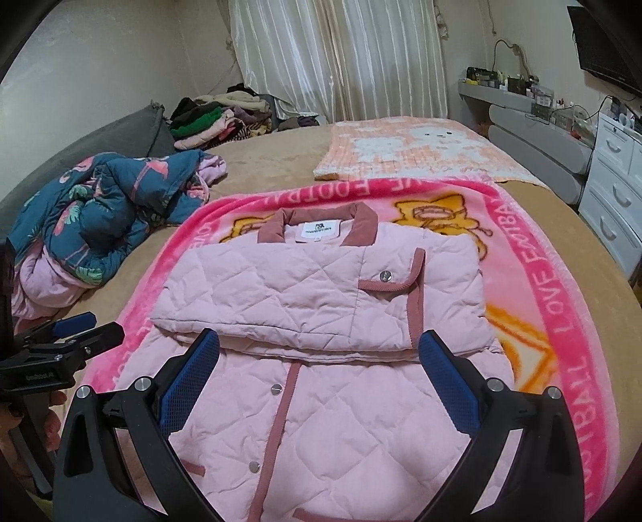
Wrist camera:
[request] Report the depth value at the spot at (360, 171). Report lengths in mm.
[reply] 723 millimeters
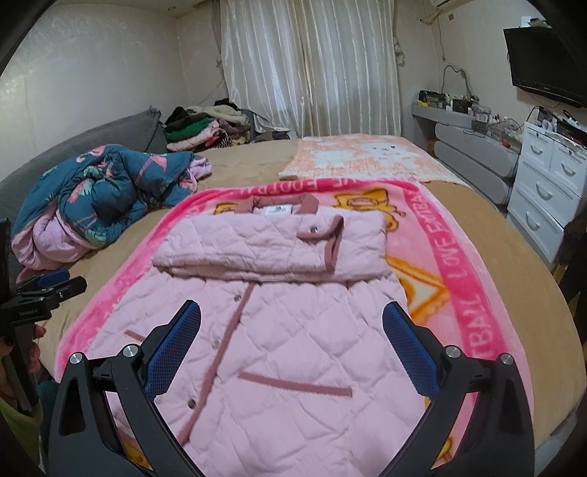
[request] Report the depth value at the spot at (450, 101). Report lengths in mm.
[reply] 1680 millimeters
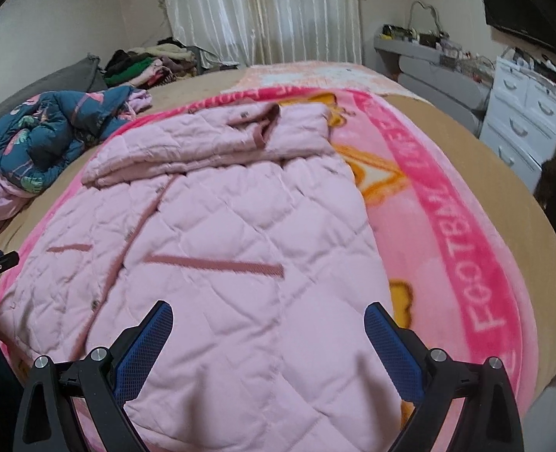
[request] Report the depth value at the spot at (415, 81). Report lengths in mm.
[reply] 1487 millimeters
